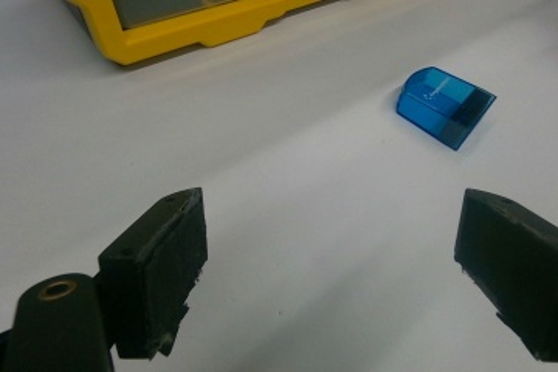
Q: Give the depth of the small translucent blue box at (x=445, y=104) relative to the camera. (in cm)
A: 23.9 cm.
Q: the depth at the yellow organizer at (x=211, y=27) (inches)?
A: 10.5 in.
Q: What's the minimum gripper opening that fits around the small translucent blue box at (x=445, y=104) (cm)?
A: 5.8 cm.
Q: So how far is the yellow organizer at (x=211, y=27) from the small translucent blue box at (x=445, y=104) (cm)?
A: 18.9 cm.
